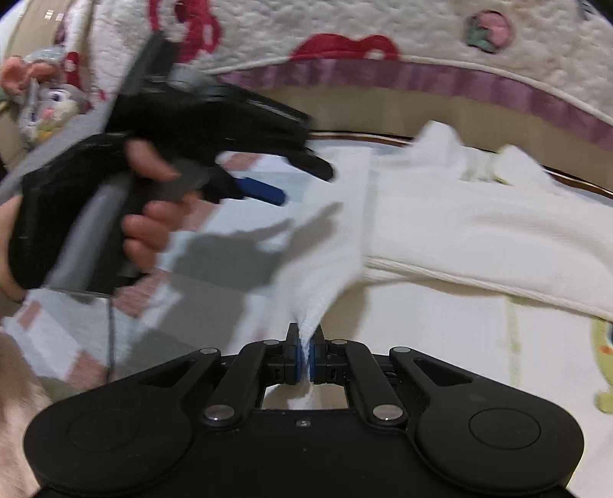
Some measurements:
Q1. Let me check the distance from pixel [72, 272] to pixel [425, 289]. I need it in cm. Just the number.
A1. 24.9

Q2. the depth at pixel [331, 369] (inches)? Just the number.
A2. 3.6

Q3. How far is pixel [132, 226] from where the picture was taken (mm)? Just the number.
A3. 138

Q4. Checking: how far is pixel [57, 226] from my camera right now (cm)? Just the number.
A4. 11.4

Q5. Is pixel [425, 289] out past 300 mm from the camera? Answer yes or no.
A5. no

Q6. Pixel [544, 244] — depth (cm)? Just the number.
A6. 20.8

